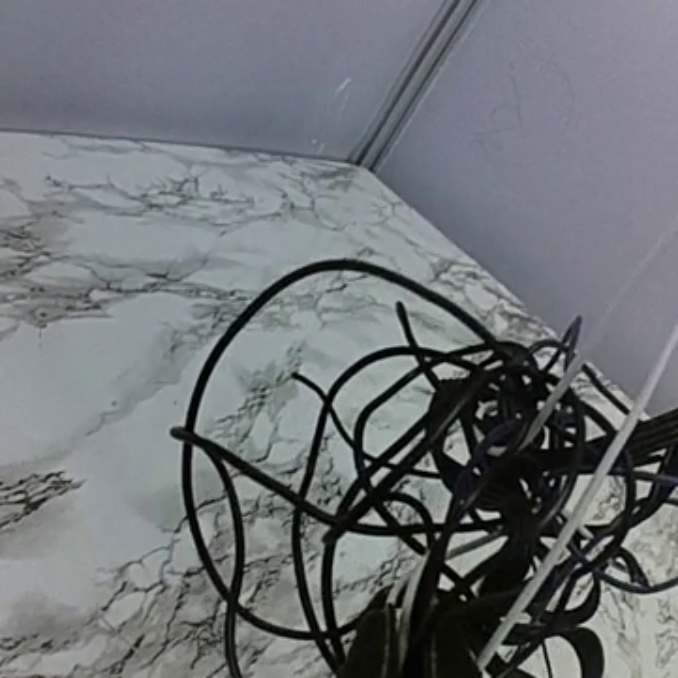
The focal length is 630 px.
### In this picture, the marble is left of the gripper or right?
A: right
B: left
B

